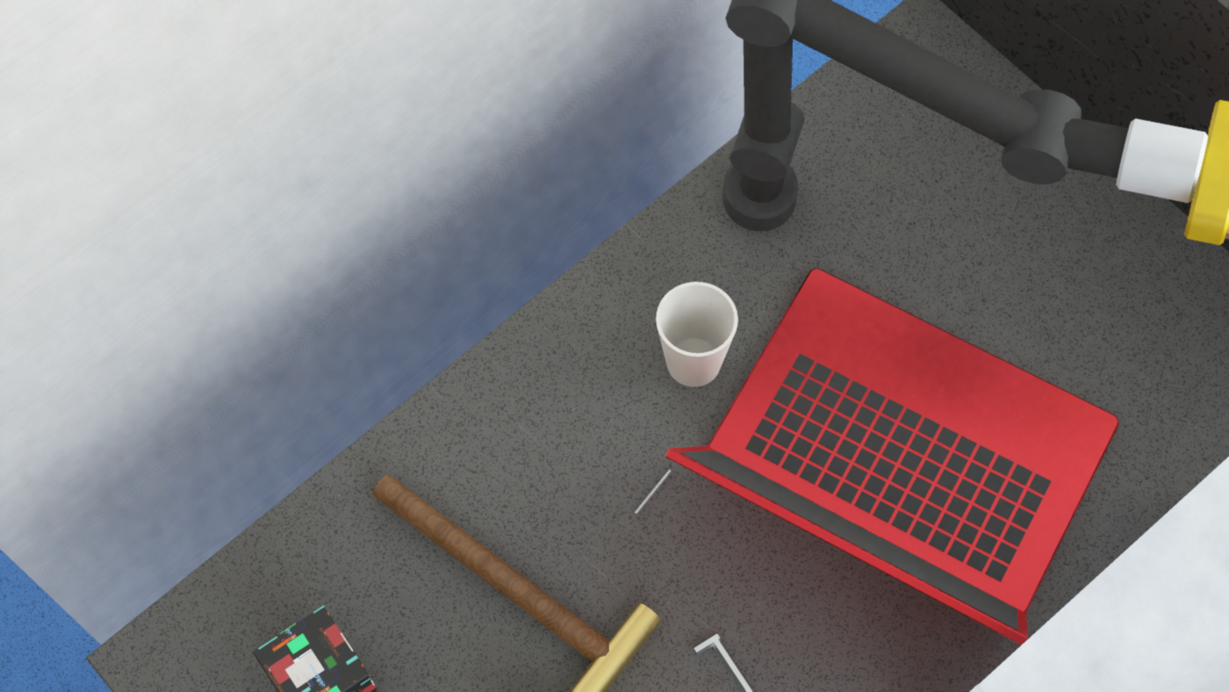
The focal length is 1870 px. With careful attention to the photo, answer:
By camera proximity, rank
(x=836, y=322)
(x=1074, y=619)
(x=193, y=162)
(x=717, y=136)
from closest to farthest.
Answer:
(x=1074, y=619), (x=193, y=162), (x=836, y=322), (x=717, y=136)

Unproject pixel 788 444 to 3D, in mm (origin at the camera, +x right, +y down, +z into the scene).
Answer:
(163, 93, 1753)

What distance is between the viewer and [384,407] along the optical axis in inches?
94.53

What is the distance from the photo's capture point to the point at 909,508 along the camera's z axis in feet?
5.665

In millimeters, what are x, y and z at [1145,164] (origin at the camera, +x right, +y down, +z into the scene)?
(441, -151, 1556)

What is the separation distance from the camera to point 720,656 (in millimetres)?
1682

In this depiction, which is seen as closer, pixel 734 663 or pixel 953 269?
pixel 734 663

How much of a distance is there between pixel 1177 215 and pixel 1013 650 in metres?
0.482

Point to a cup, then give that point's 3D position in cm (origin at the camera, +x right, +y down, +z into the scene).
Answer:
(695, 330), at (7.8, -1.5, 179.4)

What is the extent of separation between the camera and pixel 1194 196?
60.75 inches

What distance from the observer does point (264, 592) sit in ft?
5.625

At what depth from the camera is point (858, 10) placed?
111.96 inches

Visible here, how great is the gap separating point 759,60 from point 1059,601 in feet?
1.849

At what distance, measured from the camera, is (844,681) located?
5.500 ft

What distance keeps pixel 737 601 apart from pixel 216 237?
0.605 metres

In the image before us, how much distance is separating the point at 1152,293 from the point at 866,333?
28.7 cm

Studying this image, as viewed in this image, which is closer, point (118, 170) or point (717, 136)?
point (118, 170)

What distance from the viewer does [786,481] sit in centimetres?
173.9
